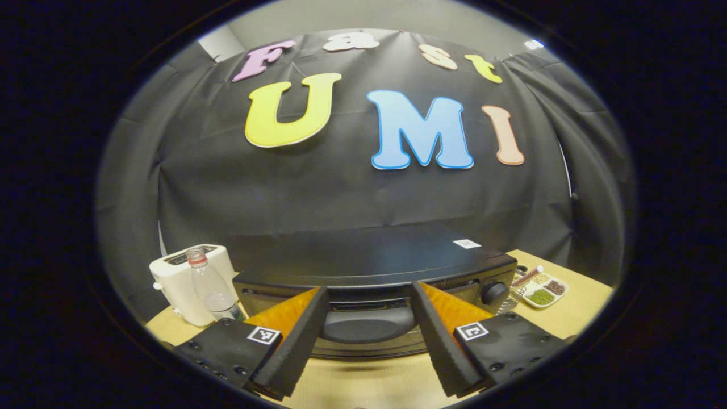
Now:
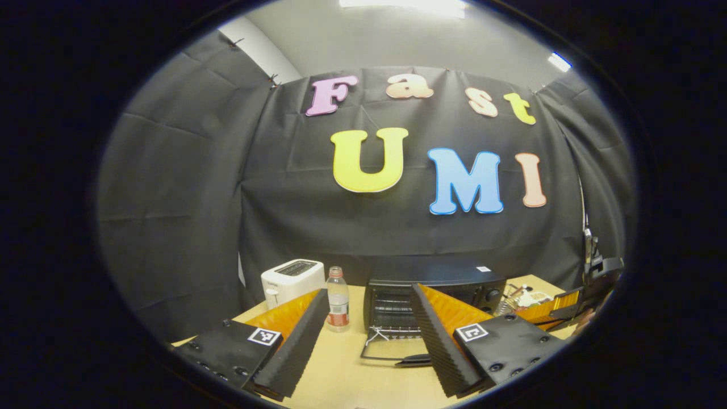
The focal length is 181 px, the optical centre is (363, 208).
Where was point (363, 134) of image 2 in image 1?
[287, 84]
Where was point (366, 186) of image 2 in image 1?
[281, 137]
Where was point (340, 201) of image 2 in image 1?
[255, 164]
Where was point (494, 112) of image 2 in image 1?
[453, 66]
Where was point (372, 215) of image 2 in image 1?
[291, 178]
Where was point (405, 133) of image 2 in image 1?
[338, 77]
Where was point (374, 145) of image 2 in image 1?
[298, 93]
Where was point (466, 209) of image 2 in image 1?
[423, 162]
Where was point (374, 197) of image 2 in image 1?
[297, 155]
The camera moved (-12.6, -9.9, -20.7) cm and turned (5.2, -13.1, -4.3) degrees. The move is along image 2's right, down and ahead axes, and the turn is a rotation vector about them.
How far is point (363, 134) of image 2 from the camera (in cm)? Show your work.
Same point in image 1: (287, 84)
Lens distortion: too large to triangulate
Depth by eye ≈ 78.5 cm
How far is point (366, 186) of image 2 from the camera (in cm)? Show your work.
Same point in image 1: (281, 137)
Lens distortion: too large to triangulate
Depth by eye ≈ 75.0 cm
